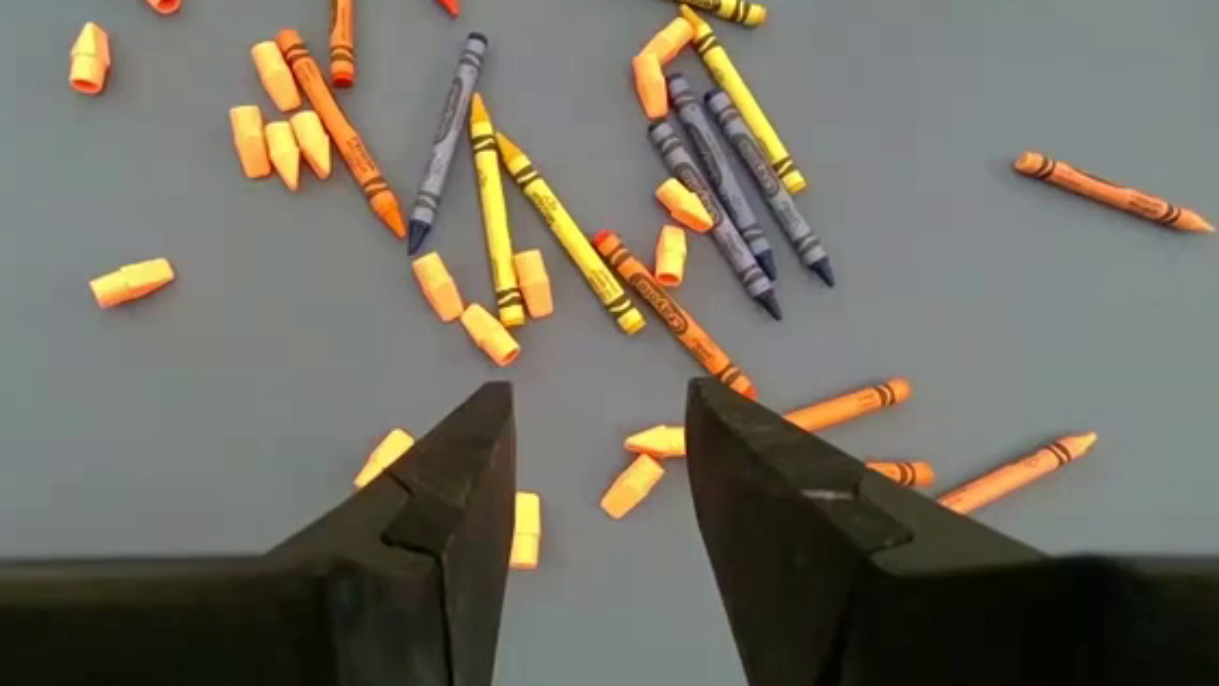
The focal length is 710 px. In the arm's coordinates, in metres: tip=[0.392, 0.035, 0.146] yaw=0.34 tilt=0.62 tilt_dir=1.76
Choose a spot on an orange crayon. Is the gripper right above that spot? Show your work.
Orange crayon: at (345, 135)
Spot straight below the gripper: (516, 457)
Offset right in the picture ≈ -0.067 m
Offset up in the picture ≈ 0.116 m
Picture right, in the arm's axes = (cos(yaw), sin(yaw)) = (cos(0.34), sin(0.34)) = (0.943, 0.333)
Picture up, in the arm's axes = (-sin(yaw), cos(yaw)) = (-0.333, 0.943)
Move = offset right * picture right + offset up * picture up = -0.067 * (0.943, 0.333) + 0.116 * (-0.333, 0.943) = (-0.102, 0.087) m
New position = tip + move = (0.392, 0.035) + (-0.102, 0.087) = (0.290, 0.122) m
Distance to move = sqrt((-0.102)^2 + 0.087^2) = 0.134 m
Lined up (within 0.02 m)? 0.134 >= 0.02, so no
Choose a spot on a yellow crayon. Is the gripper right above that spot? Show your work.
Yellow crayon: at (711, 48)
Spot straight below the gripper: (516, 457)
Offset right in the picture ≈ 0.077 m
Offset up in the picture ≈ 0.166 m
Picture right, in the arm's axes = (cos(yaw), sin(yaw)) = (cos(0.34), sin(0.34)) = (0.943, 0.333)
Picture up, in the arm's axes = (-sin(yaw), cos(yaw)) = (-0.333, 0.943)
Move = offset right * picture right + offset up * picture up = 0.077 * (0.943, 0.333) + 0.166 * (-0.333, 0.943) = (0.017, 0.182) m
New position = tip + move = (0.392, 0.035) + (0.017, 0.182) = (0.409, 0.217) m
Distance to move = sqrt(0.017^2 + 0.182^2) = 0.183 m
Lined up (within 0.02 m)? 0.183 >= 0.02, so no
